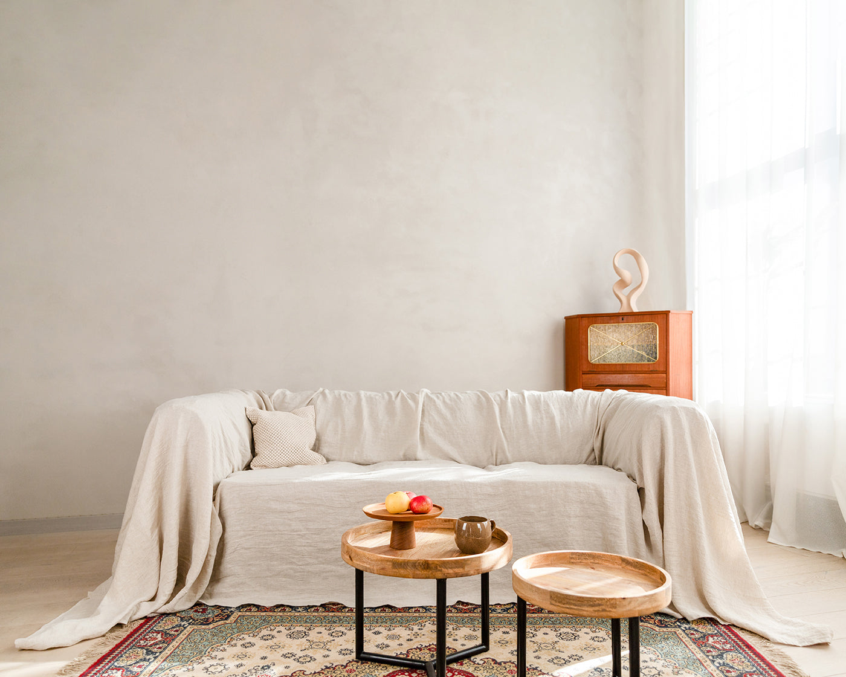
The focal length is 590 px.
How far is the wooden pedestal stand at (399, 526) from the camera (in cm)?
167.0
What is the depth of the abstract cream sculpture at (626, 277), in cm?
366.0
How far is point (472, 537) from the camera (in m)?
1.57
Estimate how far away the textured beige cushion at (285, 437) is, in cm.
273.2
